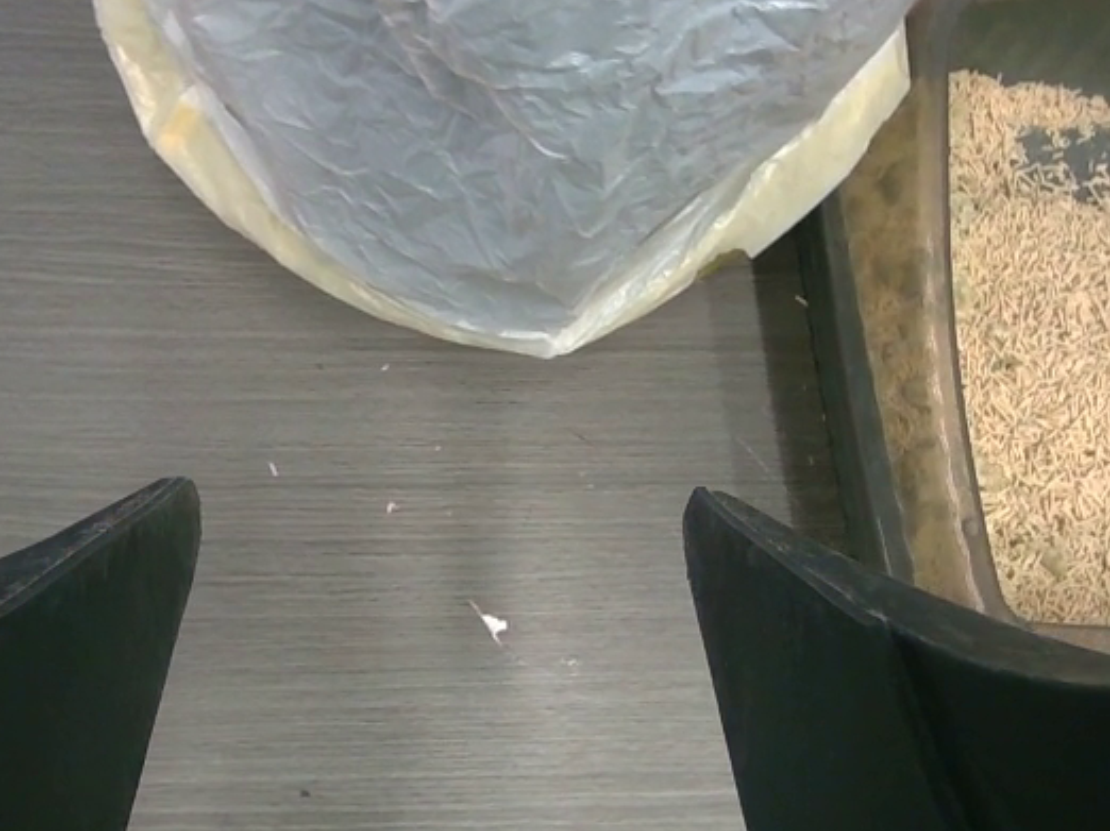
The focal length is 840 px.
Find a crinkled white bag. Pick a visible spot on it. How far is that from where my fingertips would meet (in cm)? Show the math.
Where the fingertips would meet: at (437, 500), depth ≈ 14.9 cm
Crinkled white bag: at (496, 113), depth ≈ 19.1 cm
Ahead = object depth - fingertip depth = 19.1 - 14.9 = 4.2 cm
Right of the fingertips ≈ 1.3 cm
Down from the fingertips ≈ -8.4 cm
Total distance = √(ahead² + right² + down²) = √(4.2² + 1.3² + (-8.4)²) = 9.5 cm
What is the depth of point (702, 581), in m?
0.14
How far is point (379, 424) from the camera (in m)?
0.39
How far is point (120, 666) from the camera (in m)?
0.11
